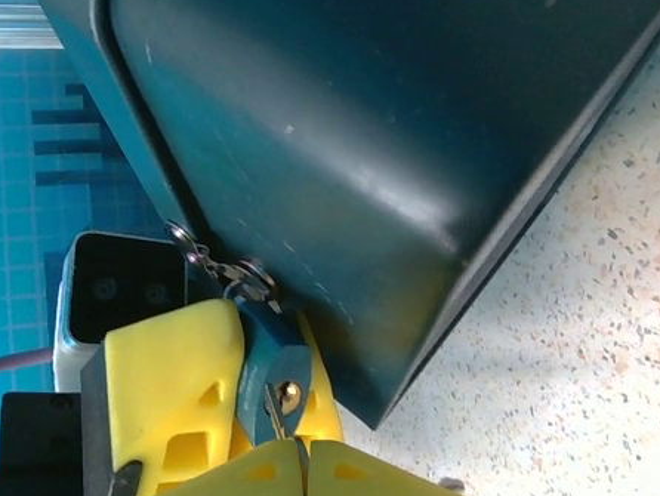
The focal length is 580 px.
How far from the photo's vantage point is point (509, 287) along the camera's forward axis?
28.2cm

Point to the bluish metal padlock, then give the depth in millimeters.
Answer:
(268,363), 116 millimeters

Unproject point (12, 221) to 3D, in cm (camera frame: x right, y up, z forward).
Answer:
(-40.8, 3.4, 72.0)

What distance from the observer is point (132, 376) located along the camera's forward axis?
0.12 metres

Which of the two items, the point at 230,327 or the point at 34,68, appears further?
the point at 34,68

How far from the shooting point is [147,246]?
0.21 m

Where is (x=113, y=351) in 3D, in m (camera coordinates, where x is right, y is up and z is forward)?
(-0.050, -0.024, 0.129)

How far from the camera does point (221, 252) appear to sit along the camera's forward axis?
0.14 meters

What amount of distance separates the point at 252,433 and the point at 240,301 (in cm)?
2.9

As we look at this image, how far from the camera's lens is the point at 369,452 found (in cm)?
48.6

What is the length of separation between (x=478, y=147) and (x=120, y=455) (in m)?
0.09

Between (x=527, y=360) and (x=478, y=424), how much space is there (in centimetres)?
6.4

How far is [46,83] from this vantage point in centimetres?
76.5

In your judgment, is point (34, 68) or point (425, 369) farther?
point (34, 68)

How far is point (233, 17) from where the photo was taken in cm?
7.5

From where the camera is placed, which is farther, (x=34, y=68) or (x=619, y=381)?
(x=34, y=68)

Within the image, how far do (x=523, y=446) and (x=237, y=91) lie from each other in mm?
257

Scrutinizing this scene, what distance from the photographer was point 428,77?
6.8 centimetres

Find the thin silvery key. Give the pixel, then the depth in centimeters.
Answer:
[278, 416], 12.0 centimeters
